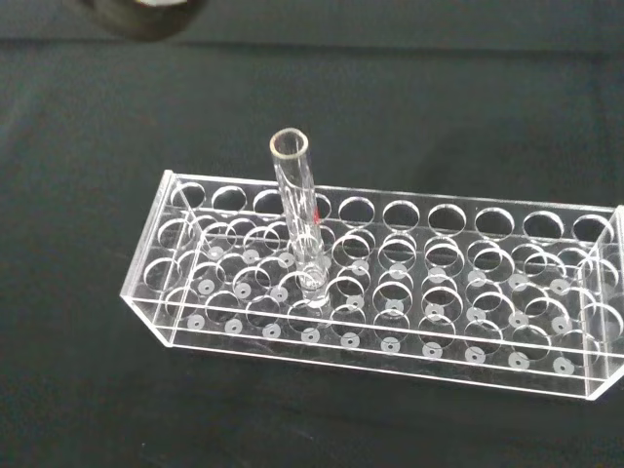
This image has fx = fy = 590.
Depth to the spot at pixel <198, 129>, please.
45.6 cm.
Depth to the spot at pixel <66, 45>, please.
51.9 cm.
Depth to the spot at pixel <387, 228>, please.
31.5 cm.
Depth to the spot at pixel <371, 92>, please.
46.0 cm.
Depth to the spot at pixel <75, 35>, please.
52.5 cm.
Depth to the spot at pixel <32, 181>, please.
44.3 cm.
